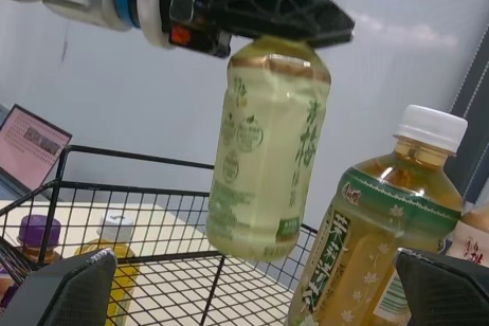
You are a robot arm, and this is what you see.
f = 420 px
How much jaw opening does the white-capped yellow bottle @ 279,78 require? I'd estimate 5.5 centimeters.
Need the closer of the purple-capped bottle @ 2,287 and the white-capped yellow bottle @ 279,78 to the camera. That's the white-capped yellow bottle.
